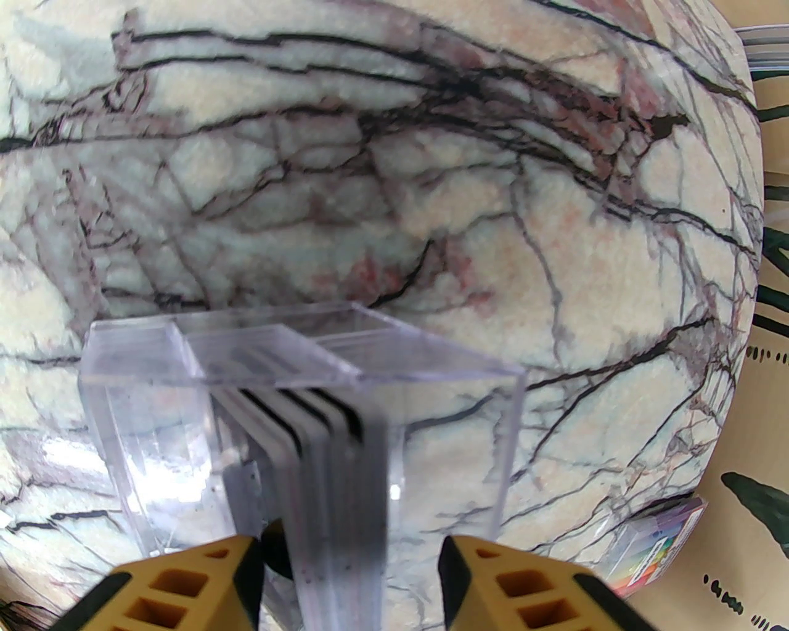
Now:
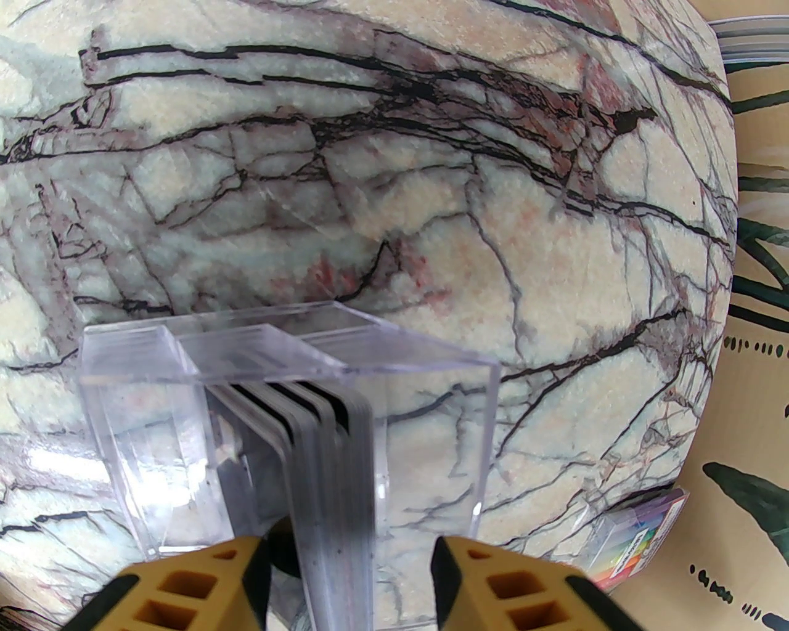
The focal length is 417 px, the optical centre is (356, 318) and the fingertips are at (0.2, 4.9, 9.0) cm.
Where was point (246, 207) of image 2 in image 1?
[289, 200]
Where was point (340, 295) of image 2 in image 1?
[384, 294]
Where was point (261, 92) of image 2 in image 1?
[305, 81]
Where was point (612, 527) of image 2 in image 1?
[634, 535]
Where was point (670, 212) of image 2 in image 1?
[702, 219]
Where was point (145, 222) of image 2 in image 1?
[181, 212]
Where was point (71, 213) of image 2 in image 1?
[101, 201]
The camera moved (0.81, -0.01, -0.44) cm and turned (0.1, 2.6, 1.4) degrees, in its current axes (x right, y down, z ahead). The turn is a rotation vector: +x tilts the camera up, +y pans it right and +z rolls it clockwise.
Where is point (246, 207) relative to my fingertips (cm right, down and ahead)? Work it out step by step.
In image 1: (289, 200)
Lens distortion: small, but the parallax is too slight for a reliable depth
Depth by eye ≈ 12.8 cm
Right of the camera ≈ -3.5 cm
Down from the camera ≈ -3.6 cm
From the fingertips = (right, down, depth) − fingertips = (-3.5, -3.6, 12.8) − (0.2, 4.9, 9.0) = (-3.7, -8.5, 3.8) cm
Between the fingers? no
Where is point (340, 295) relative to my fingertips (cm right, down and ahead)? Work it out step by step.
In image 1: (384, 294)
Lens distortion: small
Corrected for the turn = (384, 294) rotated by (-0.1, -2.6, -1.4) degrees = (364, 294)
Disparity in x = 364 − 340 = 24 px
Pixels from centre = 364 − 356 = 8 px
Depth = (focal length × move right − pixels from centre × move ahead) ÷ disparity = (417 × 0.81 − 8 × (-0.44)) ÷ 24 = (337.77 − (-3.52)) ÷ 24 = 341.29 ÷ 24 = 14.2 cm
Right of the camera = (x − centre x) × depth ÷ focal length = (340 − 356) × 14.2 ÷ 417 = -0.5 cm
Down from the camera = (y − centre y) × depth ÷ focal length = (295 − 318) × 14.2 ÷ 417 = -0.8 cm
From the fingertips = (right, down, depth) − fingertips = (-0.5, -0.8, 14.2) − (0.2, 4.9, 9.0) = (-0.7, -5.7, 5.2) cm
Between the fingers? no
